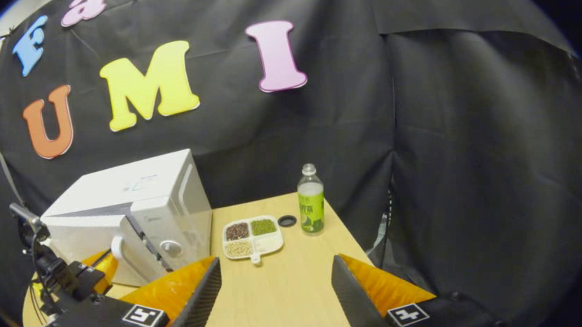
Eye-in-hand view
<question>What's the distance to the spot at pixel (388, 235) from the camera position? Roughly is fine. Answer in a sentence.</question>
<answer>From where the picture was taken, the spot at pixel (388, 235) is about 44 inches away.</answer>
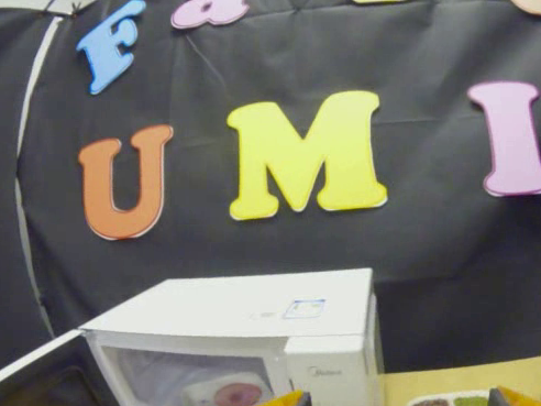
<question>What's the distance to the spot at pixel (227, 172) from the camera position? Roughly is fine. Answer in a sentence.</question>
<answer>From where the picture was taken, the spot at pixel (227, 172) is about 31 inches away.</answer>
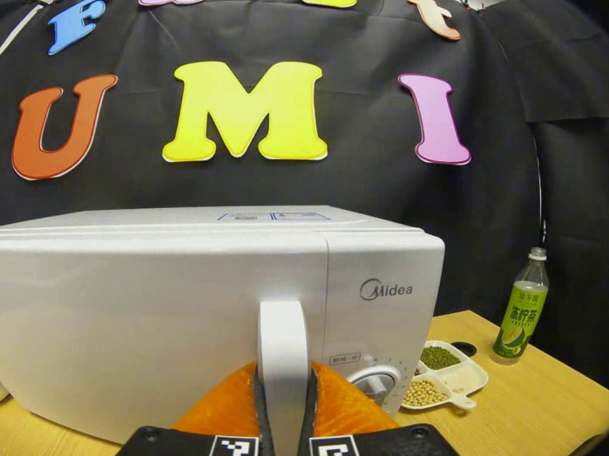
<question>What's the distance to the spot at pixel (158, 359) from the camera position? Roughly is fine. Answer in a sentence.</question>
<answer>From where the picture was taken, the spot at pixel (158, 359) is about 5 inches away.</answer>
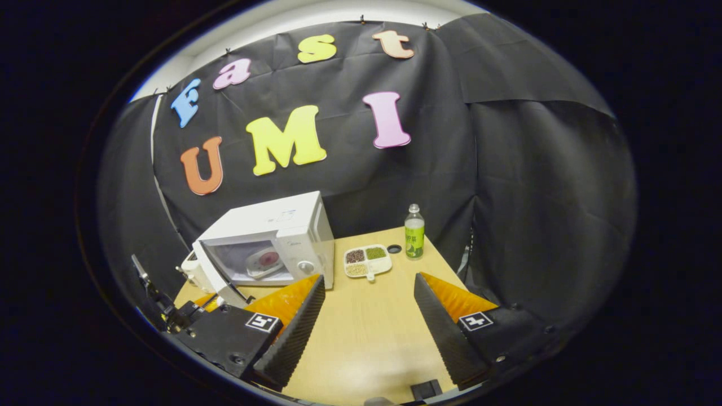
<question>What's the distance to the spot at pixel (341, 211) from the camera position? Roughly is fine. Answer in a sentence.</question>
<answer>From where the picture was taken, the spot at pixel (341, 211) is about 34 inches away.</answer>
